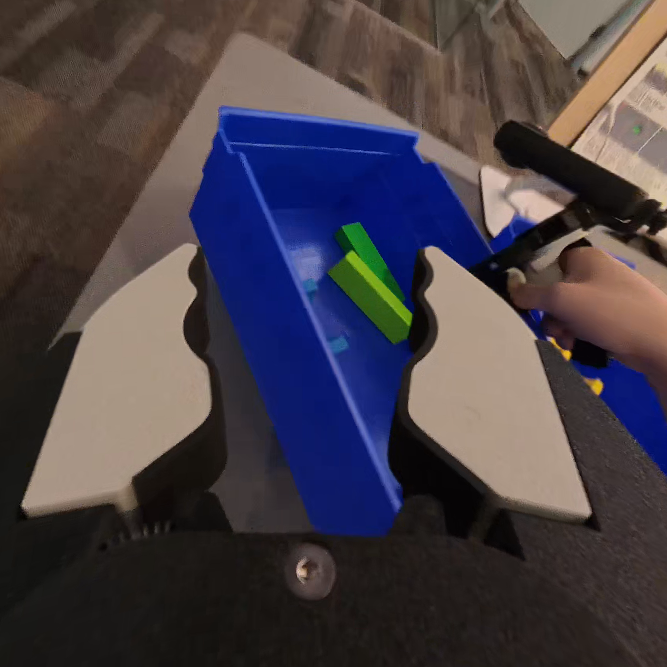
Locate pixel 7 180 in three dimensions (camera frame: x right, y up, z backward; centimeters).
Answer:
(-84.4, 40.6, -100.9)

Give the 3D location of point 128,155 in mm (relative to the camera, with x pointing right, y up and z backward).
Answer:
(-629, 559, -1201)

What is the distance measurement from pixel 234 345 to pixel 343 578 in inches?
12.97

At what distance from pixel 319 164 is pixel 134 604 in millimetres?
345

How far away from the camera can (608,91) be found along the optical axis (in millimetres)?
446

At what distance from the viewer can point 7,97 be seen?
3.564ft

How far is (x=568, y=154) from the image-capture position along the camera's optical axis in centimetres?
29.7

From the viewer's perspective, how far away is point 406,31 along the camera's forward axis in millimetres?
2466

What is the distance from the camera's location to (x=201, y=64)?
1501 millimetres

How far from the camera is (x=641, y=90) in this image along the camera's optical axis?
0.445 metres

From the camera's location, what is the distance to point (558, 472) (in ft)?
0.231

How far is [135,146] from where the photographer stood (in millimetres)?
1225

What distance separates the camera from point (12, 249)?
962 mm

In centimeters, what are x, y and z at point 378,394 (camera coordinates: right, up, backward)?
(3.7, -4.5, -37.0)
